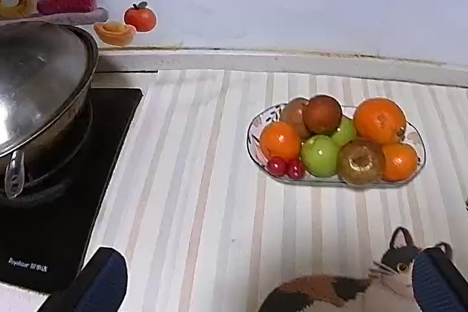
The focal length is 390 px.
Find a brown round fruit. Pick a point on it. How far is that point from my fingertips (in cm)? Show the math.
Where the fingertips would meet: at (266, 243), depth: about 13.1 cm
Brown round fruit: at (322, 114), depth: about 52.4 cm
Forward = object depth - fingertip depth = 52.4 - 13.1 = 39.3 cm
Right of the fingertips: about 7.6 cm
Down from the fingertips: about -7.4 cm
Distance = sqrt(forward^2 + right^2 + down^2) = sqrt(39.3^2 + 7.6^2 + (-7.4)^2) = 40.7 cm
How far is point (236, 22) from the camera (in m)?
0.672
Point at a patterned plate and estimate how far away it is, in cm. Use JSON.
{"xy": [304, 182], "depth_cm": 55.8}
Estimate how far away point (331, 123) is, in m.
0.532
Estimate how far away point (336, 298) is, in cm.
44.9
